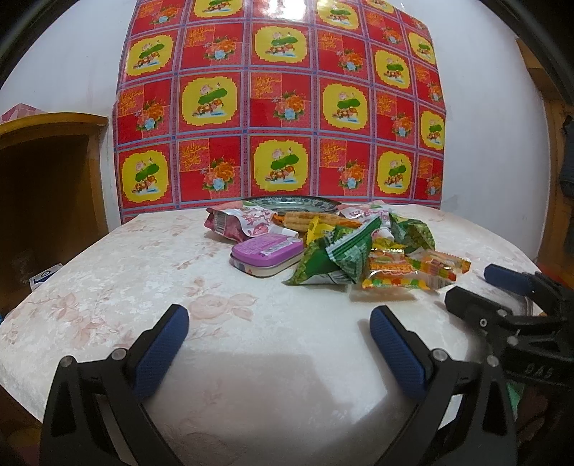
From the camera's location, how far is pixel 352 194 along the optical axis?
48.8cm

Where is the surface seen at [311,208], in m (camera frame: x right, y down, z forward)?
(0.062, -0.066, 0.394)

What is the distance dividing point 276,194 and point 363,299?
1.174ft

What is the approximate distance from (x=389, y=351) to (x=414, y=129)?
59.5 centimetres

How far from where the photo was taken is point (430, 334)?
99 millimetres

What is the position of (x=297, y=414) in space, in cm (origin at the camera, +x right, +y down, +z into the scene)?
(0.8, 6.6, 6.6)

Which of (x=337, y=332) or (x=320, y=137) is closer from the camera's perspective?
(x=337, y=332)

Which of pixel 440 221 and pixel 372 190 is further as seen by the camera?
pixel 372 190

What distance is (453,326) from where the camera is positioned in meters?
0.10

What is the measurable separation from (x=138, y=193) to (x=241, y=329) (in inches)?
17.07

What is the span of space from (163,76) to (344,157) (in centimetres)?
44.3

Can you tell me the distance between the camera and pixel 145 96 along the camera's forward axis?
32.3 cm

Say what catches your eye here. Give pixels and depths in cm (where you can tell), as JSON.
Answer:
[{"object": "wooden cabinet", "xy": [47, 172]}, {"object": "pink packet", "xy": [240, 222], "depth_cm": 21.4}, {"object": "green triangular packet", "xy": [337, 259], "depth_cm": 12.6}, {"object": "pale flowered tablecloth", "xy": [144, 269], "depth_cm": 17.4}, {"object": "purple tin", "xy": [266, 251], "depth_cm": 17.2}, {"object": "dark patterned plate", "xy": [291, 204]}]

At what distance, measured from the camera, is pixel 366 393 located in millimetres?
72

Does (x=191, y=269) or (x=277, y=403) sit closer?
(x=277, y=403)

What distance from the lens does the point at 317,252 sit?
0.455ft

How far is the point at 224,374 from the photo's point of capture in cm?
8.5

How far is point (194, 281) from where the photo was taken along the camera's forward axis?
0.16 m
